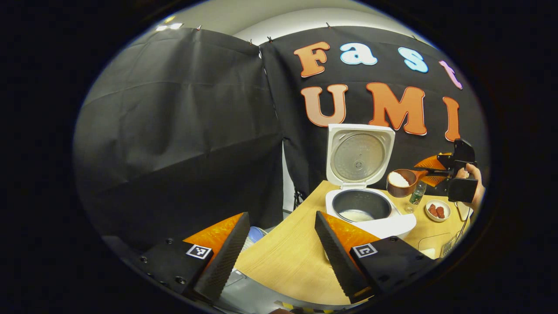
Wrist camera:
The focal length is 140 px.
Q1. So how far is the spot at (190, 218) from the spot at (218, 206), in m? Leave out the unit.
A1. 0.176

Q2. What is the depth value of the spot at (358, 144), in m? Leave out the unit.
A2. 0.399

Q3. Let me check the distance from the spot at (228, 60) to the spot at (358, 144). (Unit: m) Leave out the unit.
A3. 0.911

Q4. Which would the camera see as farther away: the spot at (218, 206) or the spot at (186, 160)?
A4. spot at (218, 206)

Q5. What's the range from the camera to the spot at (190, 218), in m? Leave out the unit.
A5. 0.516

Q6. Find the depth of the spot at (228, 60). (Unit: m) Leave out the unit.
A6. 0.616

